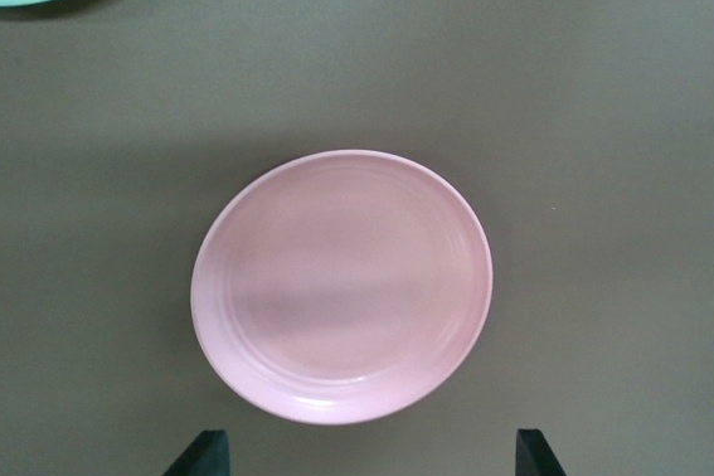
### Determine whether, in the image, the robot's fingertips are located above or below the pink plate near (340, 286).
below

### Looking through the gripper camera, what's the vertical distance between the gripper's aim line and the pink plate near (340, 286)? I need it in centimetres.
up 2.5 centimeters

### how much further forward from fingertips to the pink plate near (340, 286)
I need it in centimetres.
18.1 centimeters

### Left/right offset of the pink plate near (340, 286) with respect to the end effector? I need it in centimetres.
left 3.5 centimeters

